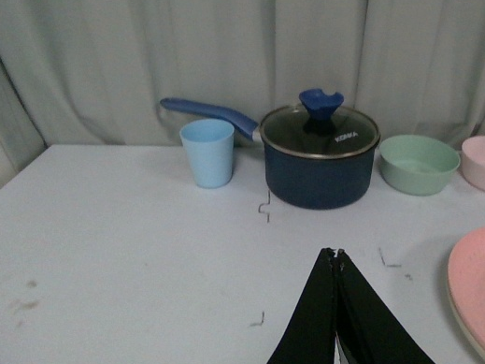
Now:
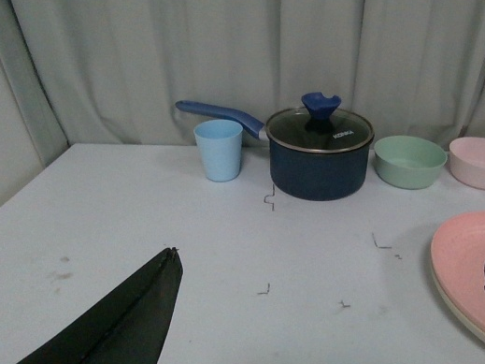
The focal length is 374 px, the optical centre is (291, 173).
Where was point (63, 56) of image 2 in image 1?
[31, 49]
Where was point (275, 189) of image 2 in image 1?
[270, 196]
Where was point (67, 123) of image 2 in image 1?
[42, 122]
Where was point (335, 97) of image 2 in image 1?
[337, 95]
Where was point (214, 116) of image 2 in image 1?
[203, 115]
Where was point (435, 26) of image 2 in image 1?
[448, 14]
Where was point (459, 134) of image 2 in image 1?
[471, 132]
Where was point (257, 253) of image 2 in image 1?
[250, 274]
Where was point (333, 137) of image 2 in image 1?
[335, 139]
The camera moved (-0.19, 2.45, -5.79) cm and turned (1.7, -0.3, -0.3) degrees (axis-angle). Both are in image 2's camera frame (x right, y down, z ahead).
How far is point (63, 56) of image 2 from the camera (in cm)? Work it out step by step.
In image 1: (31, 49)
Lens distortion: small
Without the rotation = (31, 49) rotated by (-1.7, 0.3, 0.3) degrees = (37, 60)
Shift in x = 37 - 63 = -26 px
Pixels from centre = 37 - 291 = -254 px
Depth = (focal length * move right - pixels from centre * move ahead) / shift = (374 * (-0.19) - (-254) * (-5.79)) / (-26) = (-71.06 - 1470.66) / (-26) = -1541.72 / (-26) = 59.3 cm
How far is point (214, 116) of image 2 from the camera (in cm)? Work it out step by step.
In image 1: (203, 115)
Lens distortion: small
Without the rotation = (203, 115) rotated by (-1.7, 0.3, 0.3) degrees = (206, 126)
Shift in y = 126 - 116 = 10 px
Pixels from centre = 126 - 173 = -47 px
Depth = (focal length * move down - pixels from centre * move ahead) / shift = (374 * 2.45 - (-47) * (-5.79)) / 10 = (916.3 - 272.13) / 10 = 644.17 / 10 = 64.4 cm
